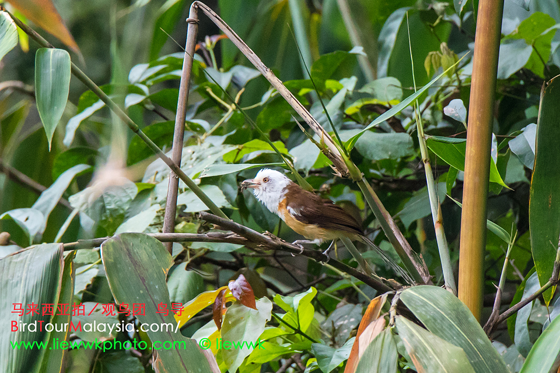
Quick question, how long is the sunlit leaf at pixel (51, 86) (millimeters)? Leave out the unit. 112
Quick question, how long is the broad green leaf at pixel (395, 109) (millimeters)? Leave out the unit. 170
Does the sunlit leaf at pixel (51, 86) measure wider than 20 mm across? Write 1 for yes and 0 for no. 1
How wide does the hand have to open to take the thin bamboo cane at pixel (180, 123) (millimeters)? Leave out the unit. 12
